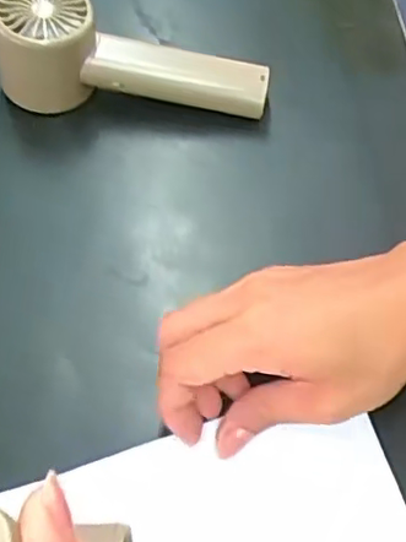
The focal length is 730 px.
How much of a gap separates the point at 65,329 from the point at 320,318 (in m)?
0.138

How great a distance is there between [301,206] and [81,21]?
16.2 cm

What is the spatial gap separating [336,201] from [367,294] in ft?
0.407

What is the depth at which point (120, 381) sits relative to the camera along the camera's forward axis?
1.160ft

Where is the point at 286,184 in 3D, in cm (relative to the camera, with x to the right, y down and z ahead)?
(4.8, -4.9, 41.2)

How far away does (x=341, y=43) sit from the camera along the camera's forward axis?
476 mm

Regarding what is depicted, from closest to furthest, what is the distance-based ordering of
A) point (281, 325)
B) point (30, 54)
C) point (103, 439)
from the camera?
point (281, 325)
point (103, 439)
point (30, 54)

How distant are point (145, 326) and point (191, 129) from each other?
12.8 centimetres

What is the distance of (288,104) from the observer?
17.51 inches

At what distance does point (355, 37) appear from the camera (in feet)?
1.556

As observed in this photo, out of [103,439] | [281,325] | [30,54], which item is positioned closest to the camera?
[281,325]

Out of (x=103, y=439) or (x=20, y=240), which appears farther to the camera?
(x=20, y=240)

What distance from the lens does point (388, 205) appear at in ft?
1.353

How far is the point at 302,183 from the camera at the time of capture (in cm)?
41.3

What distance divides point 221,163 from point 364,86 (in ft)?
0.370

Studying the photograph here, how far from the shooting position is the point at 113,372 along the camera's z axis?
0.356 meters

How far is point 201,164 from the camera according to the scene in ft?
1.386

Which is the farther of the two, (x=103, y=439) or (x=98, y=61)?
(x=98, y=61)

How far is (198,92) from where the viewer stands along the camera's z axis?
419 mm

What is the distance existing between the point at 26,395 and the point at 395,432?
0.567ft

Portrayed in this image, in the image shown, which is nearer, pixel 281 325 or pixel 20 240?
pixel 281 325

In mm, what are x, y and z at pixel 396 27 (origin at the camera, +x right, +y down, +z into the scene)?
(132, -166, 482)

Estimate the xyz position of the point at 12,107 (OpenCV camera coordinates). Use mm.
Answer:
(-113, -97, 432)
